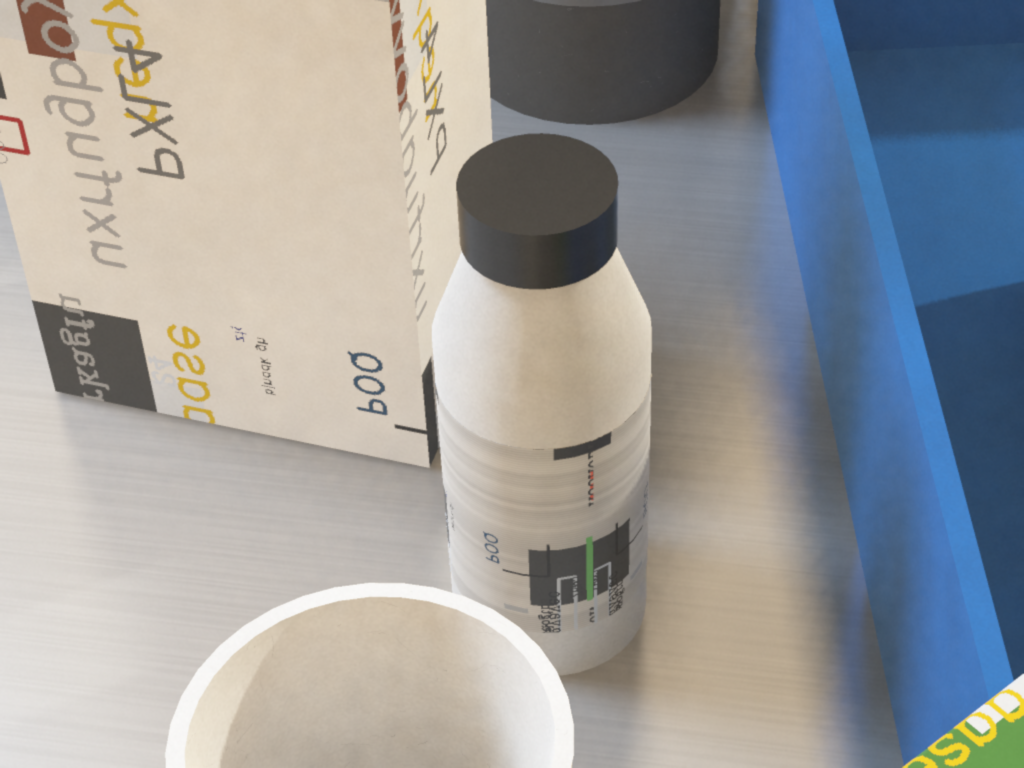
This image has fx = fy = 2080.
Input: Depth to pixel (551, 441), please.
Output: Somewhere near 40.0 centimetres.
Input: Need to know if the bottle at (545, 400) is further from the camera than pixel (780, 275).
Output: no
Input: What distance is pixel (888, 225) from the camera at?
Output: Close to 43.9 centimetres.
Input: how far is it the bottle at (545, 400) to pixel (551, 441)
Output: It comes to 1.1 centimetres.
Input: If I'm looking through this camera, how far away is pixel (965, 128)?
Output: The depth is 57.9 centimetres.
Input: Not the pixel distance, the real one: how far is pixel (402, 175) from pixel (435, 620)?
Output: Somewhere around 11.6 centimetres.
